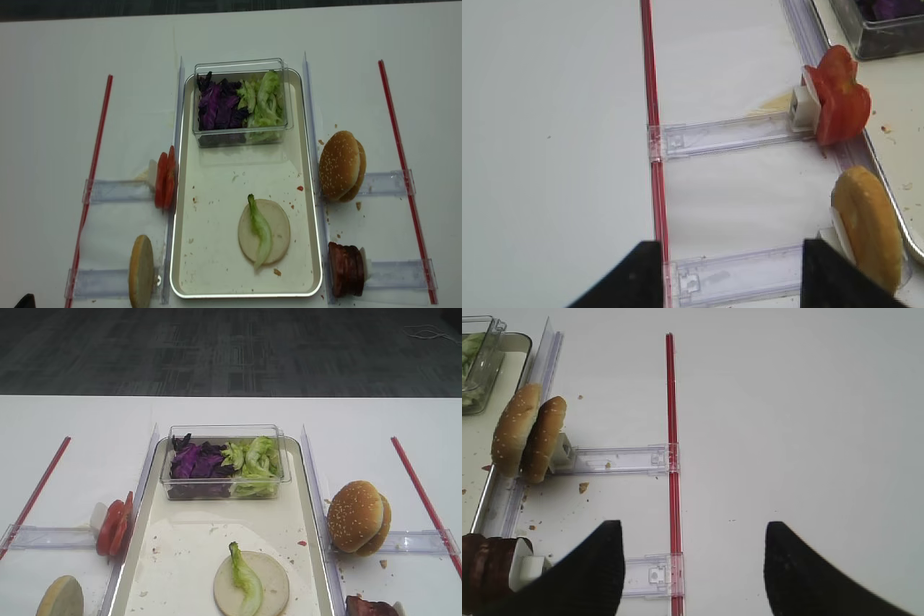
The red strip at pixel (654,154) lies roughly 29.0 centimetres from the fingertips.
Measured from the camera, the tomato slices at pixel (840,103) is 35.8 centimetres away.
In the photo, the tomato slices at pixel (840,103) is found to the right of the gripper.
